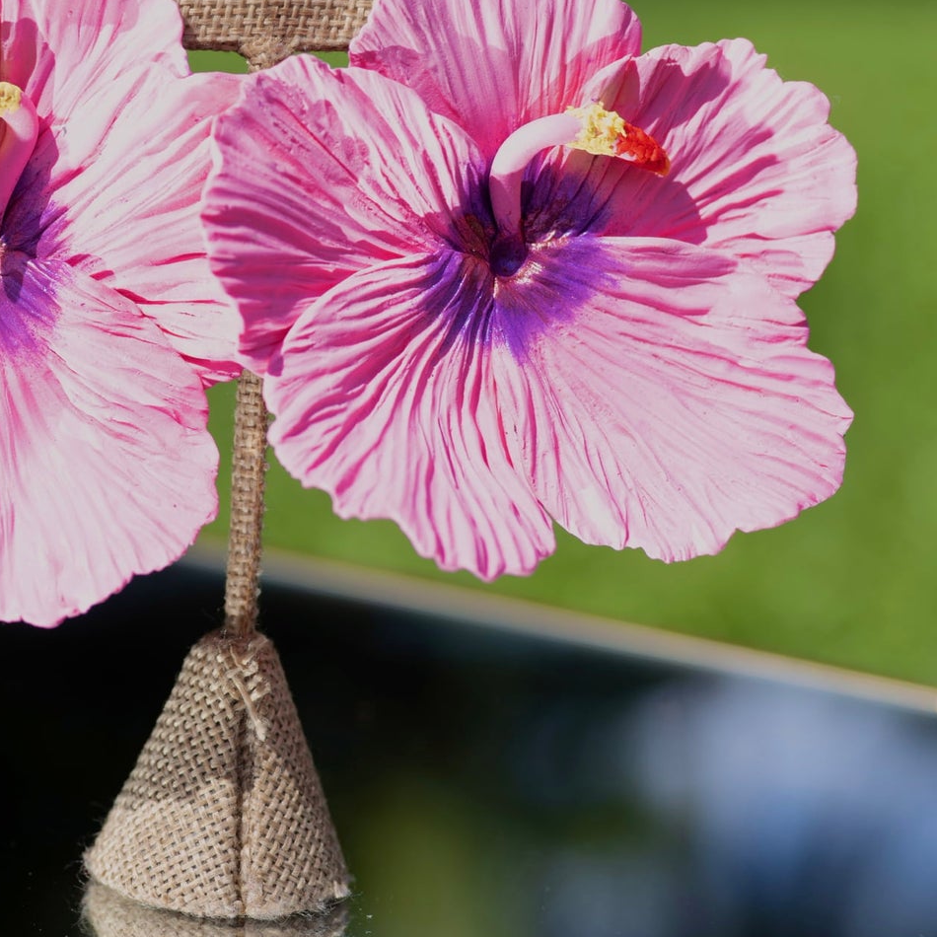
Guess how far the flower petal located at (48,443) is from the lens. Measure in cm. Digits only.
29.1

How far do you reckon the flower petal located at (48,443) is from the surface at (766,351)? Measure in cm. Digits only.
7.7

For this image, determine the depth of the surface at (614,397). Measure in cm. Digits only.
29.4

Depth of the surface at (435,110) from the viewer? Measure in cm. Digits only.
29.5

depth from camera for the surface at (766,351)
Measure in cm. Digits only.
29.4

Depth of the surface at (274,763) from the viewer? Measure in cm. Digits only.
32.3

